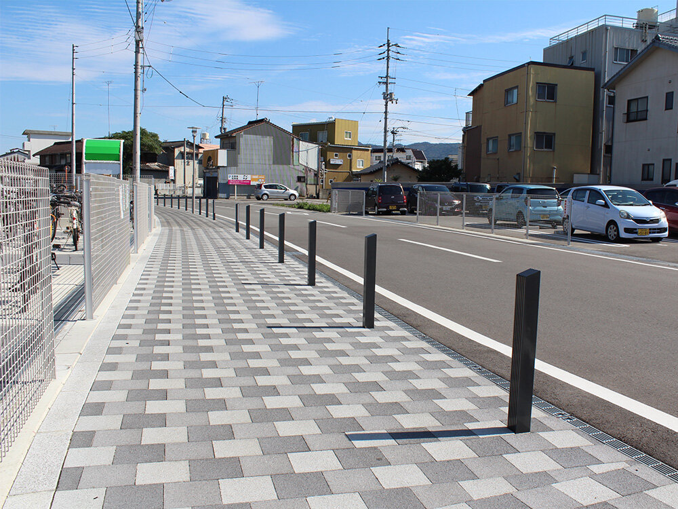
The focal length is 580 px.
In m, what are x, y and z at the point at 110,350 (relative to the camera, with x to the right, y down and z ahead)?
(-2.08, 0.87, 5.25)

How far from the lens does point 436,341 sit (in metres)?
5.99

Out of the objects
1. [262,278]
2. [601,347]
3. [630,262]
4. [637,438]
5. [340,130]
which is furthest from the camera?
[340,130]

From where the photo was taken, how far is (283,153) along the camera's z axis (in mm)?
65562

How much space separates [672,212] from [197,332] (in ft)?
58.8

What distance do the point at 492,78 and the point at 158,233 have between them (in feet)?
105

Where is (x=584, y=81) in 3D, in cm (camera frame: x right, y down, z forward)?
(1681, -1183, 3966)

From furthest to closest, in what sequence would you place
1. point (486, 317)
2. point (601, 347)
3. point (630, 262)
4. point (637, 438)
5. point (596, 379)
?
1. point (630, 262)
2. point (486, 317)
3. point (601, 347)
4. point (596, 379)
5. point (637, 438)

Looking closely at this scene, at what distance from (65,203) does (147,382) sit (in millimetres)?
10283

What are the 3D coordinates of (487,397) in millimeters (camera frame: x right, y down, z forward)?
(1116, 1075, 4355)

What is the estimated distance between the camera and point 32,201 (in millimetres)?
3953

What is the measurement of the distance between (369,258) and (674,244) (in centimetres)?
1400

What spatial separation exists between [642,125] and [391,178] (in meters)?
37.6

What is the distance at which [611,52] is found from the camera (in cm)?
3997

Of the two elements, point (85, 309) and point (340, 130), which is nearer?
point (85, 309)

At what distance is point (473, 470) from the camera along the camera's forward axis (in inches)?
126

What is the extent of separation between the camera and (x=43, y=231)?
415cm

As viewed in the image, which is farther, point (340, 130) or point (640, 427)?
point (340, 130)

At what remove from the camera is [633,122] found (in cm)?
3459

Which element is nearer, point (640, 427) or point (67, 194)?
point (640, 427)

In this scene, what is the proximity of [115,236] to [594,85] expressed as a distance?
131 ft

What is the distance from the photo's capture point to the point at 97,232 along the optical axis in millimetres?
6793

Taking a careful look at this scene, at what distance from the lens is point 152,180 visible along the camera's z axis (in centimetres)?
1978
